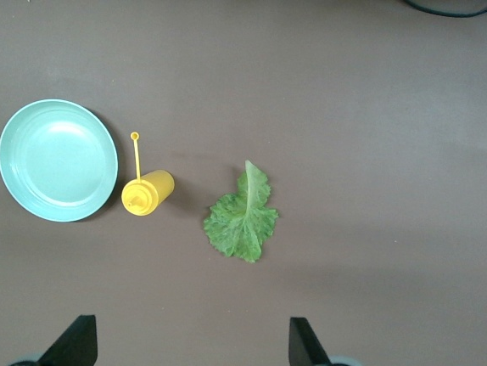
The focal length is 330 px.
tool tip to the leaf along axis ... 0.382m
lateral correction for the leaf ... right
